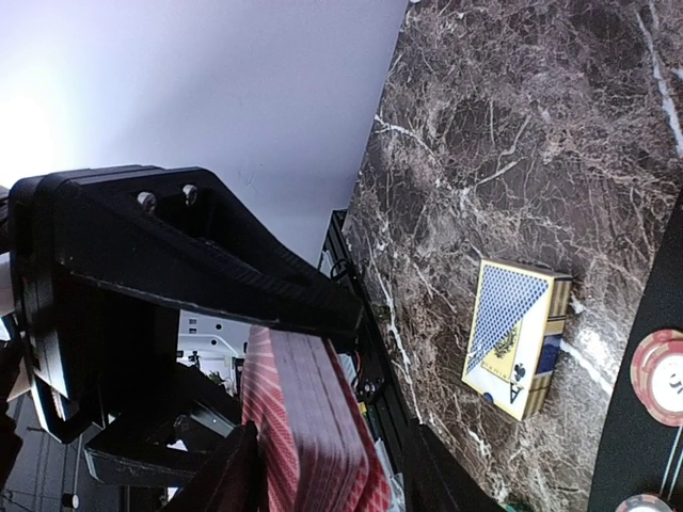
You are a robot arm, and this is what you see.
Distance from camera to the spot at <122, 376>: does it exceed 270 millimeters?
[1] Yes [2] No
2
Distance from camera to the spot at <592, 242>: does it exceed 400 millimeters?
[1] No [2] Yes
1
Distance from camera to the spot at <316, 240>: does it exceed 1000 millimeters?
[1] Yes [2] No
2
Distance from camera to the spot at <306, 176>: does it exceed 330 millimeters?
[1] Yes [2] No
1
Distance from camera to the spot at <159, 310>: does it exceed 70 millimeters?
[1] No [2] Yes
2
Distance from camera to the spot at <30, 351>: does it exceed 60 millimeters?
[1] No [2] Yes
2
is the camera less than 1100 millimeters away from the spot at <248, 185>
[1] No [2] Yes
2
